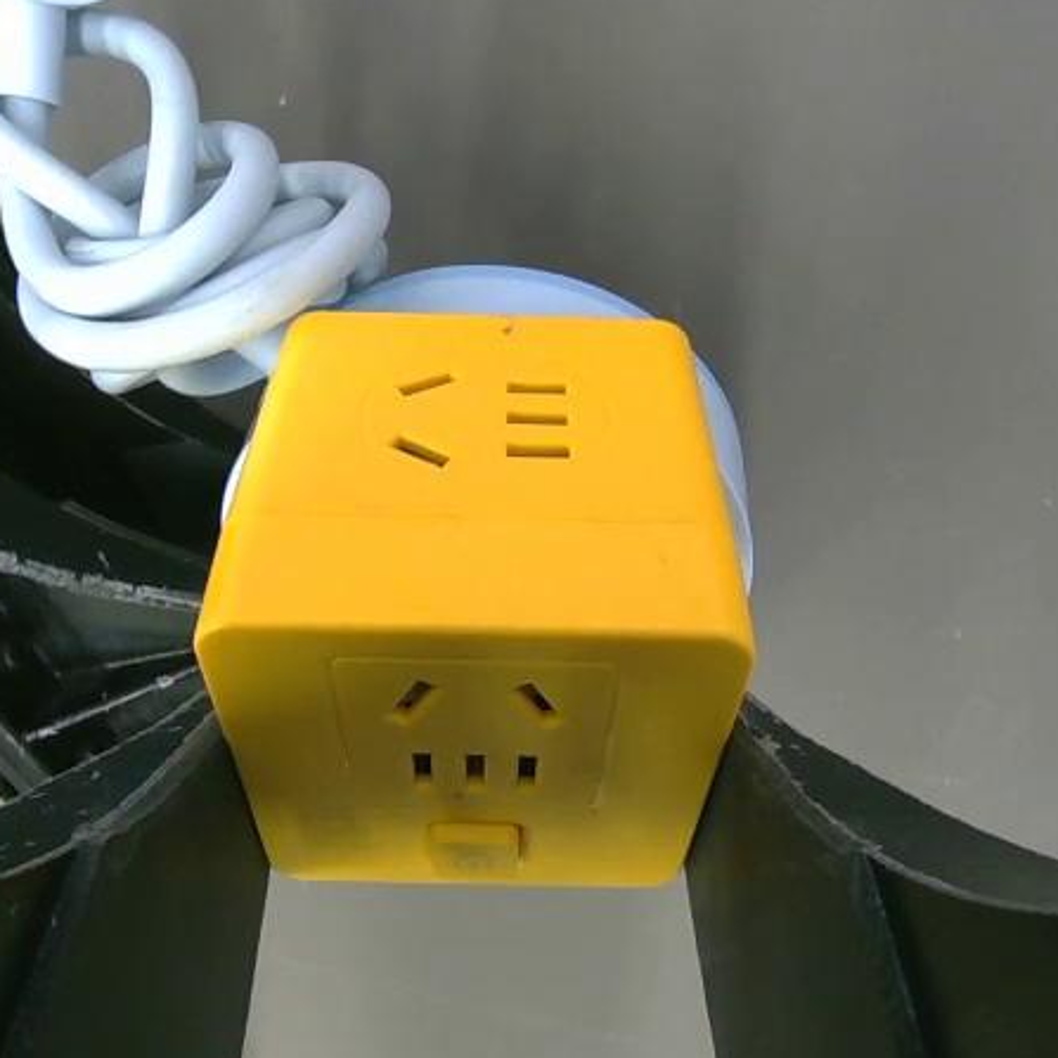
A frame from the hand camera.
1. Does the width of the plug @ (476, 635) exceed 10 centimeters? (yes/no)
No.
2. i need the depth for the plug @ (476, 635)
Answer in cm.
Approximately 9.1 centimeters.
